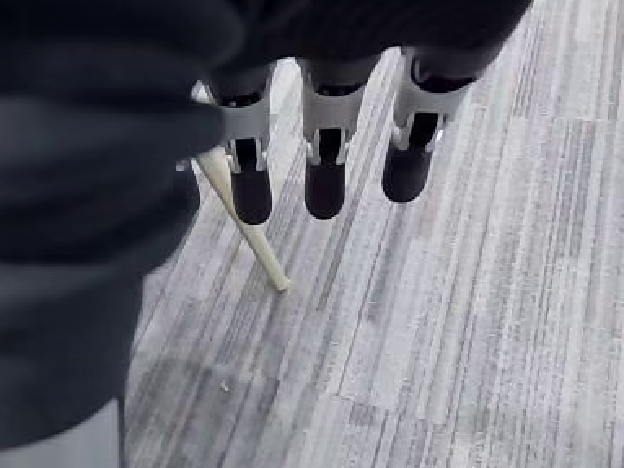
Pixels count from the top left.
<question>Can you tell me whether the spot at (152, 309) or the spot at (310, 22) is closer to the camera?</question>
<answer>spot at (310, 22)</answer>
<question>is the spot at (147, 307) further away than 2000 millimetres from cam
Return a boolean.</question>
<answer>false</answer>
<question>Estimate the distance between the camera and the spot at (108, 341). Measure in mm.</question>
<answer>61</answer>
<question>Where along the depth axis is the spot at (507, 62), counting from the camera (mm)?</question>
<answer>804</answer>
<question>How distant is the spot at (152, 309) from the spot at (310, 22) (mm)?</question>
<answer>648</answer>
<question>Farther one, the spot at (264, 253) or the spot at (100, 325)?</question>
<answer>spot at (264, 253)</answer>
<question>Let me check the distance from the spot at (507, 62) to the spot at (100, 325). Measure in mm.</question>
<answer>839</answer>
